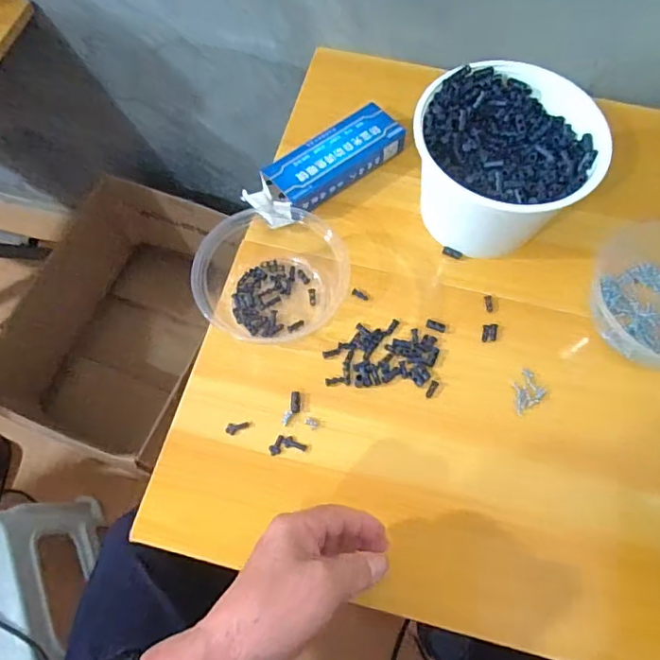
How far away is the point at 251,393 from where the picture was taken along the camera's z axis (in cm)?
48.2

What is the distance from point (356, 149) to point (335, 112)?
0.339 feet

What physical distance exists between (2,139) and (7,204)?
190mm

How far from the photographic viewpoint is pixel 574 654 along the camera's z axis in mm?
457

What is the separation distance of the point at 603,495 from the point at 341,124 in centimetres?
44.4

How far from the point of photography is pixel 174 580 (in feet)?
1.548

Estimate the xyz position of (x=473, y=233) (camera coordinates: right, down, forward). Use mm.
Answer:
(140, -95, 522)

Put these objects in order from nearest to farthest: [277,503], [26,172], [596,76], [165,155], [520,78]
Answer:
[277,503]
[520,78]
[596,76]
[165,155]
[26,172]

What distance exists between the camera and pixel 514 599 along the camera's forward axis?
45.4 centimetres

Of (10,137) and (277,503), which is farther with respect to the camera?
(10,137)

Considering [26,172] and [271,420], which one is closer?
[271,420]

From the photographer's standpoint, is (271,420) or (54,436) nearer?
(271,420)

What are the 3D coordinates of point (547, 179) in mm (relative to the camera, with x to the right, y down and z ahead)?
(189, -131, 463)

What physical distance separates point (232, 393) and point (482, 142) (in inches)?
12.83

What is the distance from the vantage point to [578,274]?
514mm

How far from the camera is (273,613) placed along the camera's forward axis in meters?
0.298

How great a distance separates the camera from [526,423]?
1.558 feet

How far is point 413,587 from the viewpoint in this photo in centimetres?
45.0

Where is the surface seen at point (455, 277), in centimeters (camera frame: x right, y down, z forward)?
(12.5, -5.2, 53.1)

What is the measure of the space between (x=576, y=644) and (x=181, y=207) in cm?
84.0

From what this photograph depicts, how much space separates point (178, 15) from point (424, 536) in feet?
2.219

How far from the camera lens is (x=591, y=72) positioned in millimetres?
609

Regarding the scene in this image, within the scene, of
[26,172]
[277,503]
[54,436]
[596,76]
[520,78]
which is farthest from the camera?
[26,172]
